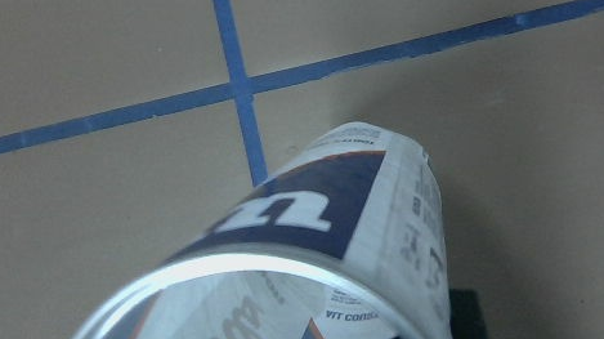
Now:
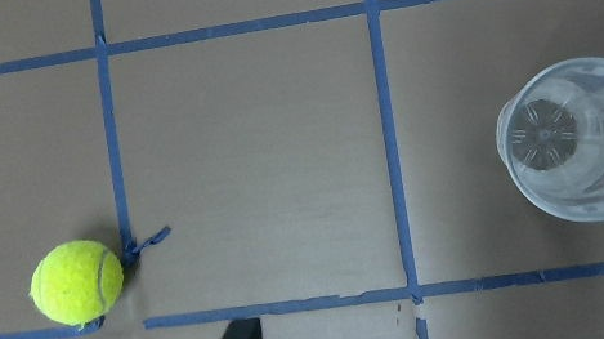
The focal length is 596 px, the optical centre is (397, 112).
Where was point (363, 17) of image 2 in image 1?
[231, 104]
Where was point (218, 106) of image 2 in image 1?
[44, 239]
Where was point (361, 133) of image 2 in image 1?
hidden
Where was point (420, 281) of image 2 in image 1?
out of view
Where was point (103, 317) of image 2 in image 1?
out of view
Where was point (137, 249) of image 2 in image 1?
out of view
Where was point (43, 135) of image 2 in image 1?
out of view
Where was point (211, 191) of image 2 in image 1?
out of view
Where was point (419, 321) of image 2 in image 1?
out of view
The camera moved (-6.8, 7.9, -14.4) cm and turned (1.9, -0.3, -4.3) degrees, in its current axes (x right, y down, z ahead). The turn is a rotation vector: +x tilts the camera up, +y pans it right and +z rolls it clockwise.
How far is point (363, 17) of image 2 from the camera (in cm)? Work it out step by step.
Same point in image 1: (231, 104)
Lens distortion: small
Without the rotation = (231, 104) rotated by (-1.9, 0.3, 4.3) degrees = (235, 111)
Shift in x = 235 - 363 = -128 px
Pixels from centre = 235 - 397 = -162 px
Depth = (focal length * move right - pixels from centre * move ahead) / shift = (596 * (-6.8) - (-162) * (-14.4)) / (-128) = (-4052.8 - 2332.8) / (-128) = -6385.6 / (-128) = 49.9 cm
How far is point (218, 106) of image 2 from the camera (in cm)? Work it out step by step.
Same point in image 1: (44, 239)
Lens distortion: small
Without the rotation = (44, 239) rotated by (-1.9, 0.3, 4.3) degrees = (36, 232)
Shift in x = 36 - 218 = -182 px
Pixels from centre = 36 - 397 = -361 px
Depth = (focal length * move right - pixels from centre * move ahead) / shift = (596 * (-6.8) - (-361) * (-14.4)) / (-182) = (-4052.8 - 5198.4) / (-182) = -9251.2 / (-182) = 50.8 cm
